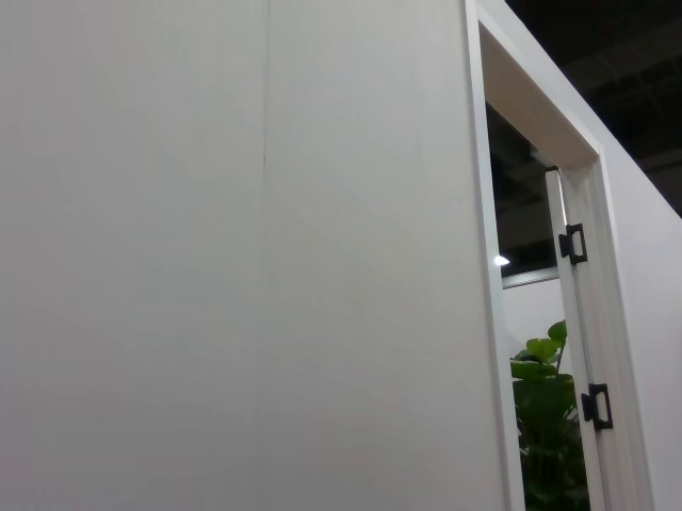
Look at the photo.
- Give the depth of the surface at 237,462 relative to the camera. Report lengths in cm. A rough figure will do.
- 63 cm
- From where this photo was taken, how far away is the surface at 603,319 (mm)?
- 1930 mm
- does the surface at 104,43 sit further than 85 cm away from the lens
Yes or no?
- no
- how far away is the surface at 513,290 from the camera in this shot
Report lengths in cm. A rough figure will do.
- 398 cm
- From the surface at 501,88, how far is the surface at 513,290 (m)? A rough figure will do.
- 2.62 m
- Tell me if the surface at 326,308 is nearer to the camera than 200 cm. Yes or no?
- yes
